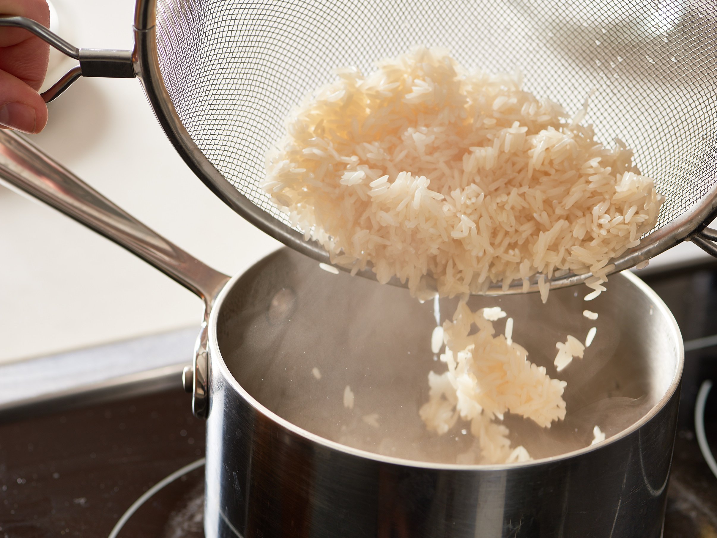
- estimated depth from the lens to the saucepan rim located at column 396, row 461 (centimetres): 42.5
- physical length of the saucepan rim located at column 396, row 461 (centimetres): 16.3
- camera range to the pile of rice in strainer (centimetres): 51.9
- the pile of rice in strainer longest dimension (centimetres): 15.6
